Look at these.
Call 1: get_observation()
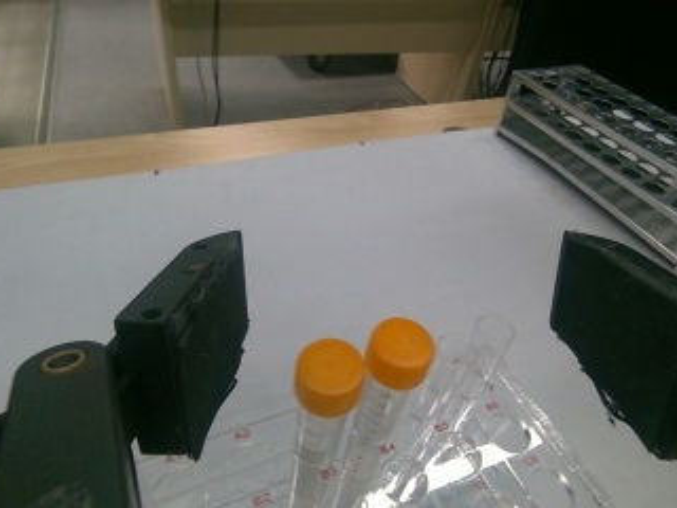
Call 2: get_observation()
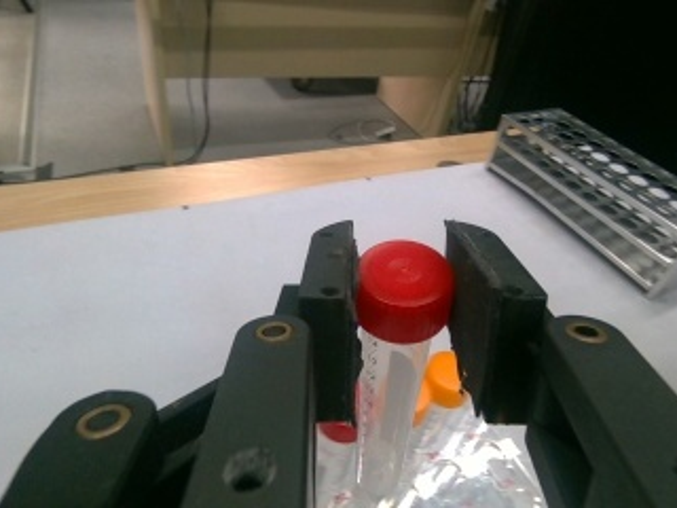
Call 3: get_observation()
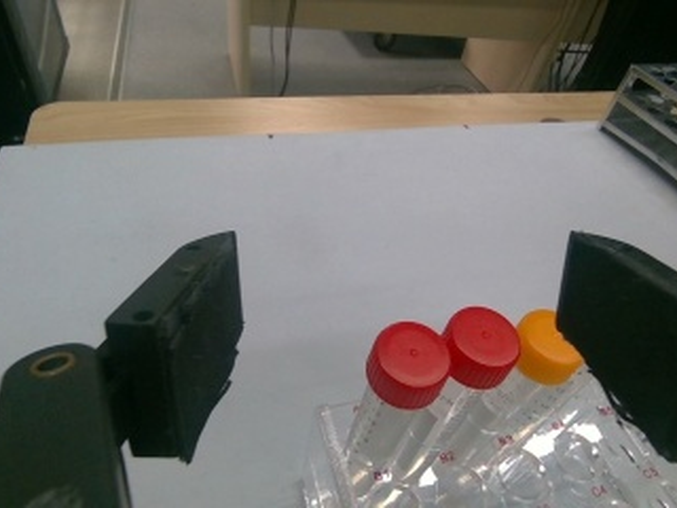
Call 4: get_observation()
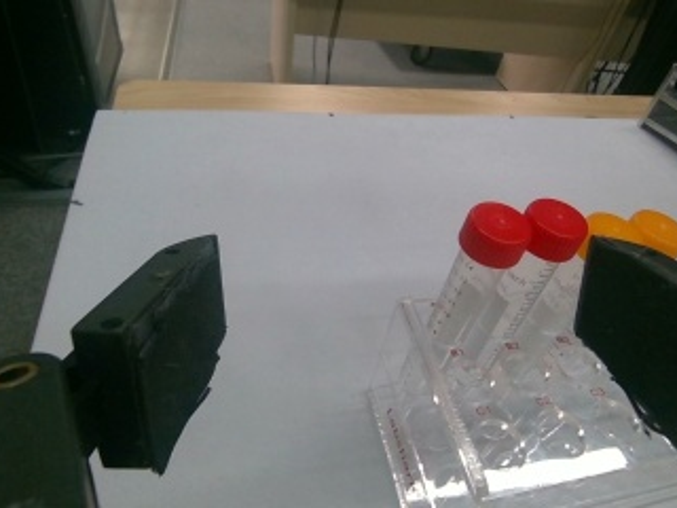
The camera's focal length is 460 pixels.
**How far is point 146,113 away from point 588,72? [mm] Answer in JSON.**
{"value_mm": 1818}

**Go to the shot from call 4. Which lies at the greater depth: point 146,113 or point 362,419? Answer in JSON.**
{"value": "point 146,113"}

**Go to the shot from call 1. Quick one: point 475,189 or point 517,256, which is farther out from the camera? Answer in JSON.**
{"value": "point 475,189"}

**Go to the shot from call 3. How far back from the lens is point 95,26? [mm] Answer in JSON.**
{"value_mm": 2071}

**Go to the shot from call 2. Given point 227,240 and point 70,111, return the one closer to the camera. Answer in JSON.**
{"value": "point 227,240"}

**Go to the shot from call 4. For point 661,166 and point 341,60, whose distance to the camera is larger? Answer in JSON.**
{"value": "point 341,60"}

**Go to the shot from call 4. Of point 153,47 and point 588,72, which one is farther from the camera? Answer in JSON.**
{"value": "point 153,47"}

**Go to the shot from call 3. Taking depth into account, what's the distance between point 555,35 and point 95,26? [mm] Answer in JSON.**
{"value_mm": 1934}

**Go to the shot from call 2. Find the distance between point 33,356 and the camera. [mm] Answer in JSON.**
{"value_mm": 297}

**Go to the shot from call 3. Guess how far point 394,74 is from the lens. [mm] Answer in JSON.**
{"value_mm": 2111}

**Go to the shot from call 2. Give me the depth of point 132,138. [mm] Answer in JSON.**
{"value_mm": 1827}

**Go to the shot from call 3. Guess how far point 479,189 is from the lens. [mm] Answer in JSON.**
{"value_mm": 392}

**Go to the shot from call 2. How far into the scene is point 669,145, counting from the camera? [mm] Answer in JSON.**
{"value_mm": 1041}

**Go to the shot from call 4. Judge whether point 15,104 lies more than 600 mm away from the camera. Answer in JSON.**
{"value": true}

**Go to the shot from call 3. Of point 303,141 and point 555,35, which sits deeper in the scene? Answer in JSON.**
{"value": "point 555,35"}

